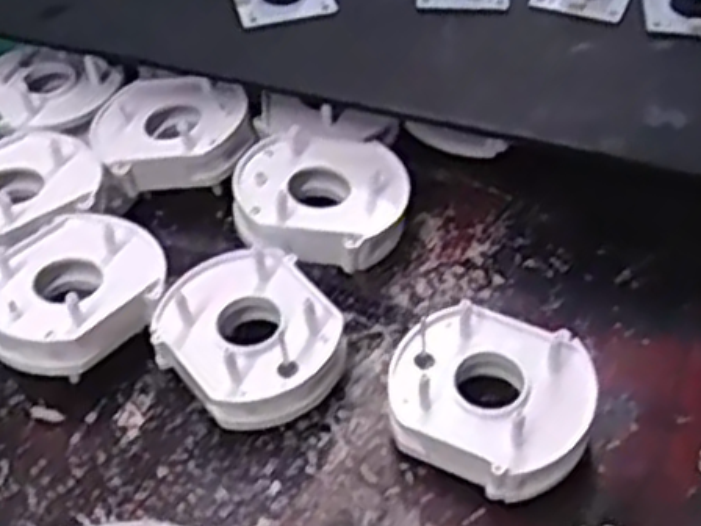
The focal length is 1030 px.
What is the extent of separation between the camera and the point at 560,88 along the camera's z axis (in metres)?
0.43

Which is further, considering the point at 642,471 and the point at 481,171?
the point at 481,171

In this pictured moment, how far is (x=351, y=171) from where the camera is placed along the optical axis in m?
0.43

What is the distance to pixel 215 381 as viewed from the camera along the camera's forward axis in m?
0.37

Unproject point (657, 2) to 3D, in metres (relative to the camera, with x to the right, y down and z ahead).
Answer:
(0.140, -0.119, 0.465)

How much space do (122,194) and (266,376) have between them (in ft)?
0.45

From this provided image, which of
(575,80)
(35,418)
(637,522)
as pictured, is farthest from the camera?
(575,80)

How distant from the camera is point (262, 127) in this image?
458 millimetres

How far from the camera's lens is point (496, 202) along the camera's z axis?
455 millimetres

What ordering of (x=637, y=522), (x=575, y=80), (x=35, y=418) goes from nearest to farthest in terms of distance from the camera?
(x=637, y=522) < (x=35, y=418) < (x=575, y=80)

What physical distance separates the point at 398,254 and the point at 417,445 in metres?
0.11

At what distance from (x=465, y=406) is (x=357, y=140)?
147 mm

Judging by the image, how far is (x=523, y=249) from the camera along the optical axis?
435 mm

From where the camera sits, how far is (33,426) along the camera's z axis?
39.1cm

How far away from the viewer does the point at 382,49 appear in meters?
0.46

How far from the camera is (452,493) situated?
0.36m

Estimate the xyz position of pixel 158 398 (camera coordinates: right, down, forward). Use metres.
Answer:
(-0.073, 0.052, 0.396)

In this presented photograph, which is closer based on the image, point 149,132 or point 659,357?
point 659,357

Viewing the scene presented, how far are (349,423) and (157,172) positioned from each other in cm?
14.6

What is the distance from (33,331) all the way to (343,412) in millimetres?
117

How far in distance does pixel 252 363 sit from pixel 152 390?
5.1 cm

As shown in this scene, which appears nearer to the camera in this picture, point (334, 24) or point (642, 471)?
point (642, 471)

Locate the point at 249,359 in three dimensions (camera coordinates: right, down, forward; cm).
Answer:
(-3.6, 3.5, 37.3)
